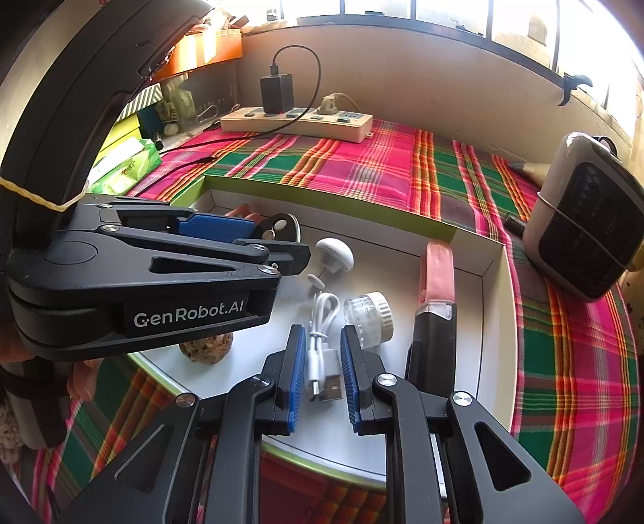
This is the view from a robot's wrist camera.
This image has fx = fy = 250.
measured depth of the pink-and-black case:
0.123 m.
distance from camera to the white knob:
0.144 m.
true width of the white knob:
0.019 m.
